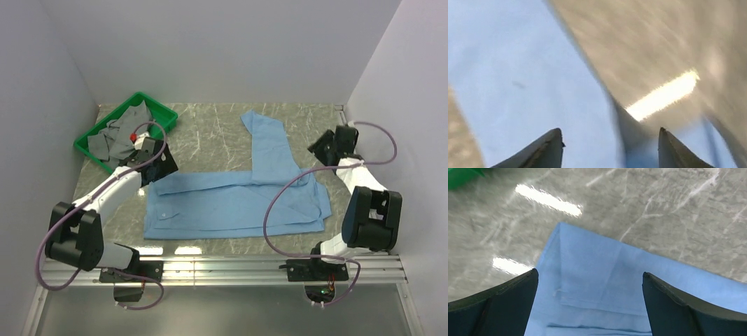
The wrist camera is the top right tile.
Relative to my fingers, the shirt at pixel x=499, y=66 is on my left.
